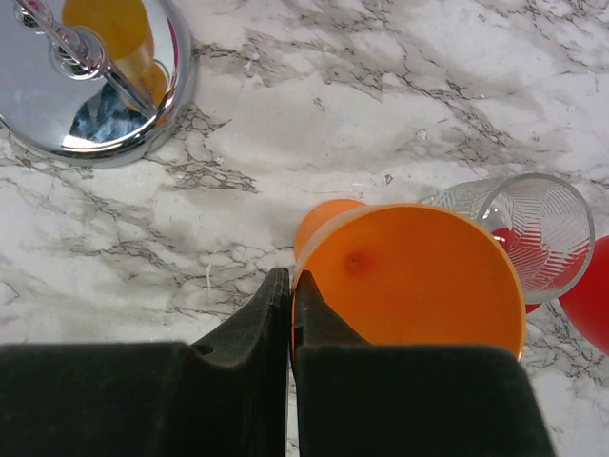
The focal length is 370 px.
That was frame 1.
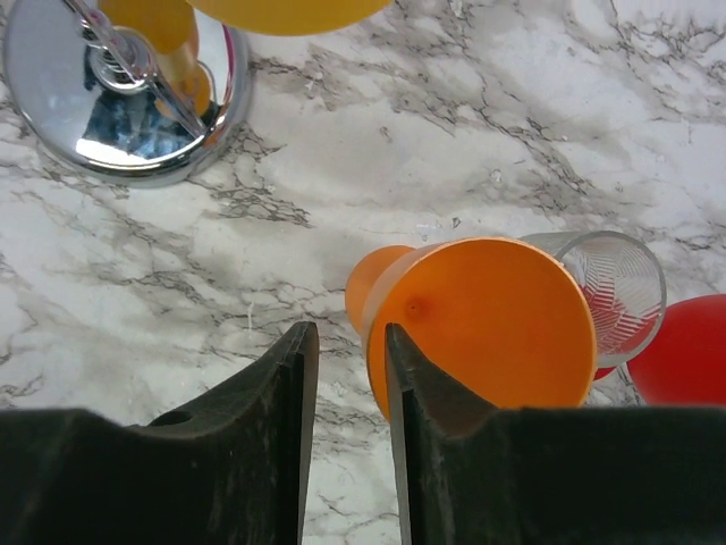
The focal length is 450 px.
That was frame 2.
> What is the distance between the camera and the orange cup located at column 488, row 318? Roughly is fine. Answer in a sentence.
The camera is separated from the orange cup located at column 488, row 318 by 171 mm.
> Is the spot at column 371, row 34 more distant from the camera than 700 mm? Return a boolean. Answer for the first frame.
False
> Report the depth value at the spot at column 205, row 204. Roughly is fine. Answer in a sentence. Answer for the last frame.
From the lens, the spot at column 205, row 204 is about 301 mm away.
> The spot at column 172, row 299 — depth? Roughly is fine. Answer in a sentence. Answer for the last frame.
Looking through the camera, the spot at column 172, row 299 is about 302 mm away.
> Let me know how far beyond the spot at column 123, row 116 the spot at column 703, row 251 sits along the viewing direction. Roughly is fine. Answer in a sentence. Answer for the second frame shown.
Along the viewing axis, the spot at column 703, row 251 lies beyond the spot at column 123, row 116 by 73 mm.
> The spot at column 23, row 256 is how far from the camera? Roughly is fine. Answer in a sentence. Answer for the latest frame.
The camera is separated from the spot at column 23, row 256 by 290 mm.
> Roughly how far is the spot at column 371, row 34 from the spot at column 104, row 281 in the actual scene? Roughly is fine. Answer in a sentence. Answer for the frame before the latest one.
The segment joining the spot at column 371, row 34 and the spot at column 104, row 281 has a length of 281 mm.
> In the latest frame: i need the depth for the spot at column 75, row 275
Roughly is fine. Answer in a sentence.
Looking through the camera, the spot at column 75, row 275 is about 294 mm away.
